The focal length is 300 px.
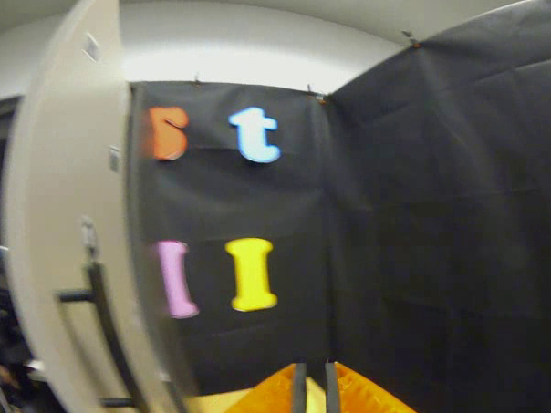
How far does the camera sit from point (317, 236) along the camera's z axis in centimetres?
116.7

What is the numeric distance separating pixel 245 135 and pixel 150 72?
0.630 metres

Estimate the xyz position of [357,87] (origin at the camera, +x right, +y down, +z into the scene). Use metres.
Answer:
(0.326, -0.575, 1.105)

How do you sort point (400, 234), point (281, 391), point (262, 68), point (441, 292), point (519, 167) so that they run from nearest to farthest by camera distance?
point (281, 391), point (519, 167), point (441, 292), point (400, 234), point (262, 68)

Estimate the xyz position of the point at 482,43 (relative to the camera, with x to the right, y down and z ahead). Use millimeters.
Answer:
(596, -595, 590)

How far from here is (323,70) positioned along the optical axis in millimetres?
1515

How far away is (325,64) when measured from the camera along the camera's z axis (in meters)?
1.544

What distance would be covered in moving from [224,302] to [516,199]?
991 millimetres

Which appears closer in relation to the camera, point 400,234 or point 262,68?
point 400,234

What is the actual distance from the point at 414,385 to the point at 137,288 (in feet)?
3.045

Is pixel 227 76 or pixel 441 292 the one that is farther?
pixel 227 76

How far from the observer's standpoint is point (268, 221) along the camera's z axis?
3.632ft

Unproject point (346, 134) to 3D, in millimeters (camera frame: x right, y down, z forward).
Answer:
(286, -345, 1157)

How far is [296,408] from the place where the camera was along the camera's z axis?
0.083 m

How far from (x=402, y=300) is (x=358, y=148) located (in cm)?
66.5

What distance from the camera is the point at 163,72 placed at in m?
1.208

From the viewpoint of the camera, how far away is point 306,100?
1310 mm

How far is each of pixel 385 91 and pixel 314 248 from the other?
2.478 ft

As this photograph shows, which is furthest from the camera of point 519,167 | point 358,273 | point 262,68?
point 262,68

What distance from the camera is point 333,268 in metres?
1.174

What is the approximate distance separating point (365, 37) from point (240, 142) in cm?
162.2

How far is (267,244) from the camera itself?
1.090m

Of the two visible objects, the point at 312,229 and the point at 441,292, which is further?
the point at 312,229
